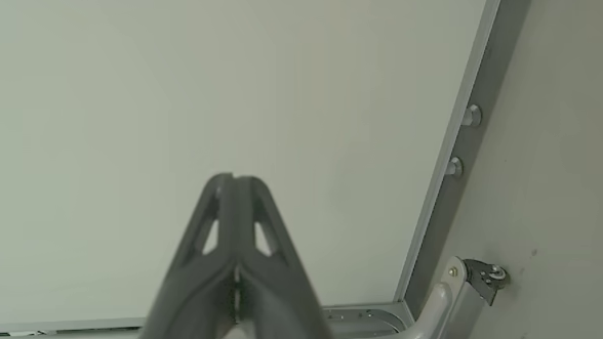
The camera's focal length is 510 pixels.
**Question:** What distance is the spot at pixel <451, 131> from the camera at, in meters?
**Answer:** 0.833 meters

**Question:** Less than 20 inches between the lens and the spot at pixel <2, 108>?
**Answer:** no

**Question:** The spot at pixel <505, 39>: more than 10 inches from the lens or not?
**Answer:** yes

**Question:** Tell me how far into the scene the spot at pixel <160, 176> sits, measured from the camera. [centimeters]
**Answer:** 76.2 centimeters

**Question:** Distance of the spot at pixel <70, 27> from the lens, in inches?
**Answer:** 23.7 inches

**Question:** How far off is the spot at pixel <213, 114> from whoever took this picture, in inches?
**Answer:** 28.4 inches

